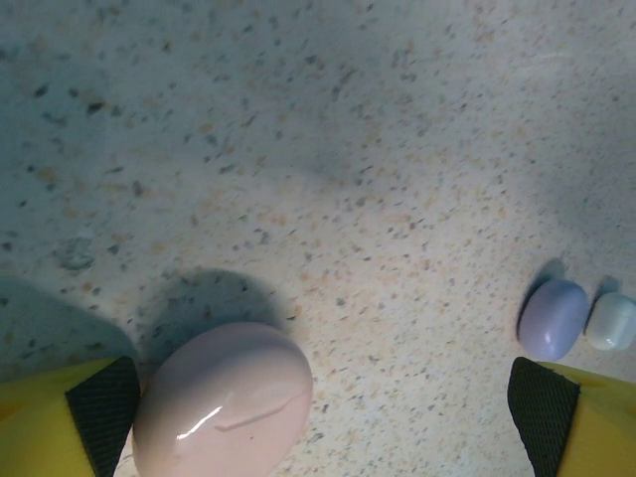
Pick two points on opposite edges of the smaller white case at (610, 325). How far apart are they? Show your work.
True size ≈ 4.2 cm
Edges: (610, 292), (610, 350)
Size in the image = 350 - 292 = 58 px
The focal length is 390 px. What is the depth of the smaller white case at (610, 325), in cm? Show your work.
Distance = focal length × true size / size in the image = 390 × 4.2 / 58 = 28.2 cm
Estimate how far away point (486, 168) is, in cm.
16.7
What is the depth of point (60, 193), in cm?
8.0
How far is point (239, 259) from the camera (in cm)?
10.8
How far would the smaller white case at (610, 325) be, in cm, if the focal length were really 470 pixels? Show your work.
Distance = focal length × true size / size in the image = 470 × 4.2 / 58 = 34.0 cm
